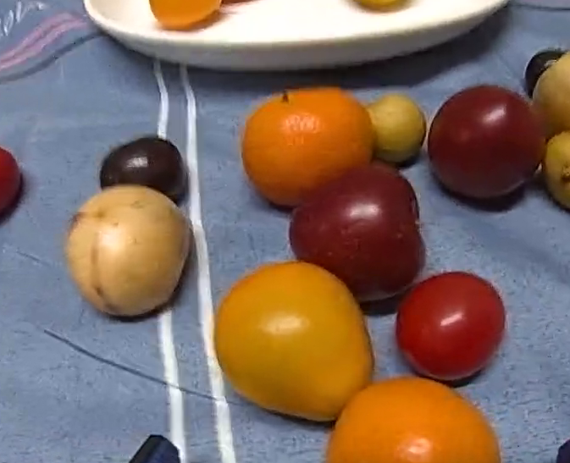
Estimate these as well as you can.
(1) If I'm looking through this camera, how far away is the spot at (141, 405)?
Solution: 14.1 cm
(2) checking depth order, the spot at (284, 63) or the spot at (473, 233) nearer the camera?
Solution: The spot at (473, 233)
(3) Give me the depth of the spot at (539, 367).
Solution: 13.2 cm
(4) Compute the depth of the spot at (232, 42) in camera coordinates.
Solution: 20.0 cm
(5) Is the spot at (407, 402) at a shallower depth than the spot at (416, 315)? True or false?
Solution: True
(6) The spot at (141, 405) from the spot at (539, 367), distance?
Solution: 11.5 cm
